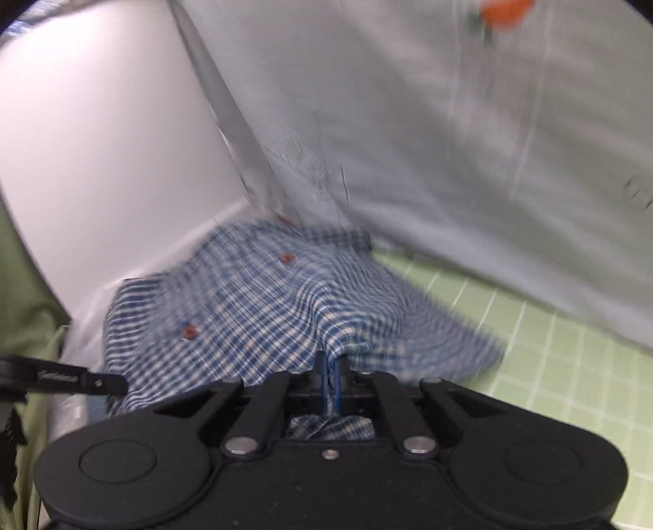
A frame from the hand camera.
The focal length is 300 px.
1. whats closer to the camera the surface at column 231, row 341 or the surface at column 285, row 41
surface at column 231, row 341
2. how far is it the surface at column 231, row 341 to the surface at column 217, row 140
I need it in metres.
0.418
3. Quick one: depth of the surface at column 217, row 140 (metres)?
0.479
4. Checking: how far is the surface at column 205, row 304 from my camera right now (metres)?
0.255
